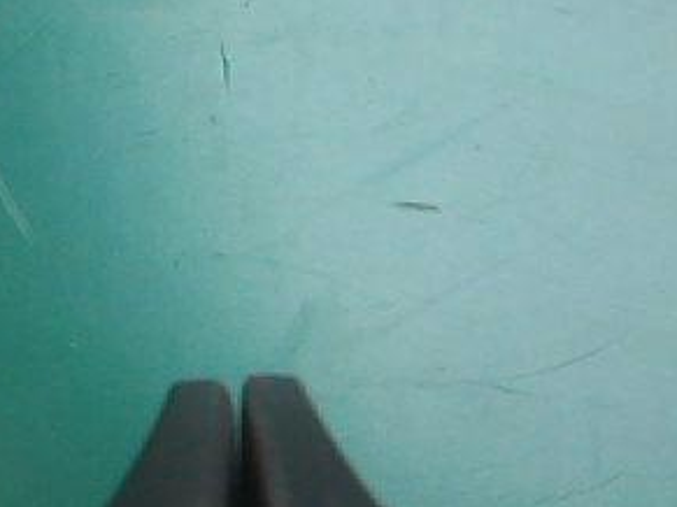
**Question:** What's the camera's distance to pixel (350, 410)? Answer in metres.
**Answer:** I'd estimate 0.240 m.

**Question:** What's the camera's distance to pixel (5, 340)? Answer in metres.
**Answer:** I'd estimate 0.236 m.

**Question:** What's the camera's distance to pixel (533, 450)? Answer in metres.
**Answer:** I'd estimate 0.243 m.

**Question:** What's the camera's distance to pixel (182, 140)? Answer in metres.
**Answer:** I'd estimate 0.244 m.

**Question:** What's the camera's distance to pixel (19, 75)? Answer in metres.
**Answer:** I'd estimate 0.243 m.

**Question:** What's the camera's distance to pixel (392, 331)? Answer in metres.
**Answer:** I'd estimate 0.243 m.

